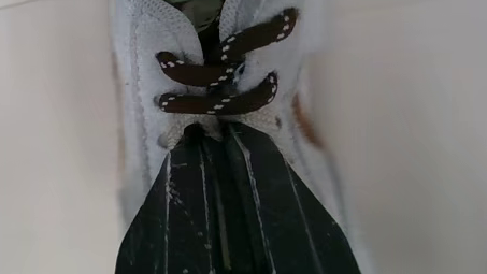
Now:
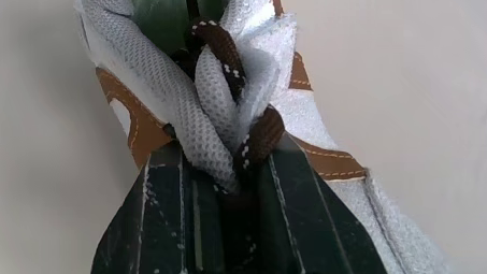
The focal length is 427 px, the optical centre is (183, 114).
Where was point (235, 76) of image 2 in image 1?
moved
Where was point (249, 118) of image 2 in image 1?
moved
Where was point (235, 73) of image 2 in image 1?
moved
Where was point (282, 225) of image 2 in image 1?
on the gripper
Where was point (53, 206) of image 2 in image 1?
[282, 118]
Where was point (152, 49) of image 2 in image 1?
moved
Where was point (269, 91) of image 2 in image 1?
moved
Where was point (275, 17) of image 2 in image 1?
moved
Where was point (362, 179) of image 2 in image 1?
on the gripper
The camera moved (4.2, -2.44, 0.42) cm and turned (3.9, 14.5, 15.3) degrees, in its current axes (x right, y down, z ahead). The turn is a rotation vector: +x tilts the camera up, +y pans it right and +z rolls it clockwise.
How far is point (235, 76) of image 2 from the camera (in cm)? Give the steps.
Match in image 1: it moved, so can't triangulate
Estimated depth ≈ 8.1 cm
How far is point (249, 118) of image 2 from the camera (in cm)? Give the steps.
Match in image 1: it moved, so can't triangulate
Estimated depth ≈ 7.6 cm
